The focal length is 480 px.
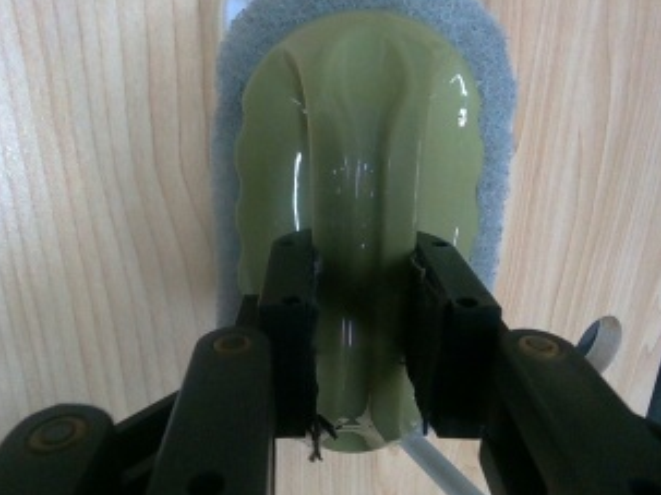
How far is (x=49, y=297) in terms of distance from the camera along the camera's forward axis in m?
0.161

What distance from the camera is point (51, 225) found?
0.509 feet

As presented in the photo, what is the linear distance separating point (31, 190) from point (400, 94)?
0.128m

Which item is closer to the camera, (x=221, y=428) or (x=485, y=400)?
(x=221, y=428)

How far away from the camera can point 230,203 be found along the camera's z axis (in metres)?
0.111

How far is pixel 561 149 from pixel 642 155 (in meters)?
0.073

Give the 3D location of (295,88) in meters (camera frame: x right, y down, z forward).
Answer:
(-0.006, -0.029, 0.087)

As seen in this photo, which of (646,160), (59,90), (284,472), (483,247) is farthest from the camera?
(646,160)

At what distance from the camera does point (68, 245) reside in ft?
0.524

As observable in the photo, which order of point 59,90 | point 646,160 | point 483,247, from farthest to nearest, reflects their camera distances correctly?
point 646,160 → point 59,90 → point 483,247

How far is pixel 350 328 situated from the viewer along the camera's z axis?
0.310ft

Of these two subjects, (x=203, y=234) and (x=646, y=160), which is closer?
(x=203, y=234)

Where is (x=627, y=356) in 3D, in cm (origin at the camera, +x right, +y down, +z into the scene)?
(21.9, 8.1, 35.7)

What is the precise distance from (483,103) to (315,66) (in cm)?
3.6

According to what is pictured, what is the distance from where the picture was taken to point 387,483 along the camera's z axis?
27.5 centimetres

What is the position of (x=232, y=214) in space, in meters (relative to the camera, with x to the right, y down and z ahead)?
(-0.024, -0.008, 0.112)

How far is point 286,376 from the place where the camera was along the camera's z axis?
76 millimetres

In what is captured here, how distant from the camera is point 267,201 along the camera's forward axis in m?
0.096

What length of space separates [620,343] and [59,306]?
359 millimetres

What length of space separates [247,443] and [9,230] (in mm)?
140

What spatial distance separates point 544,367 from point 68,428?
6.3cm

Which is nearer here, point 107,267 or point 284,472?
point 107,267

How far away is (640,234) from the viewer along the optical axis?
0.316 meters
